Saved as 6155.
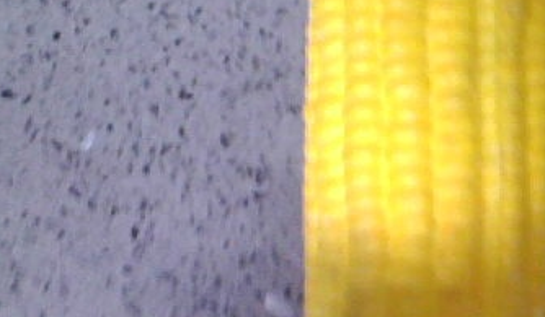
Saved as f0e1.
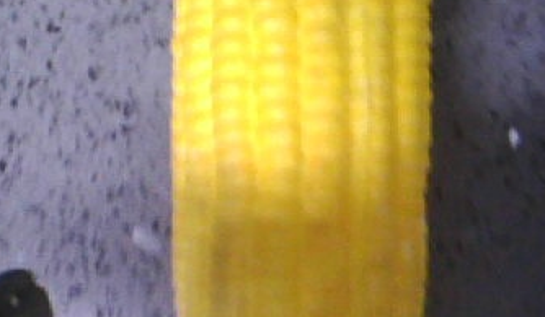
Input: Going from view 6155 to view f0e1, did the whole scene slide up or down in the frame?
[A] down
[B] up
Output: B
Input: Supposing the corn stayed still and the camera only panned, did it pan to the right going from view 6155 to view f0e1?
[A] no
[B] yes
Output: B
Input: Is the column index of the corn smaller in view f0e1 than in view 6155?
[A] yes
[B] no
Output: A
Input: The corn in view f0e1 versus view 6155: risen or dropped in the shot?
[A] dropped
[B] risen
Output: B
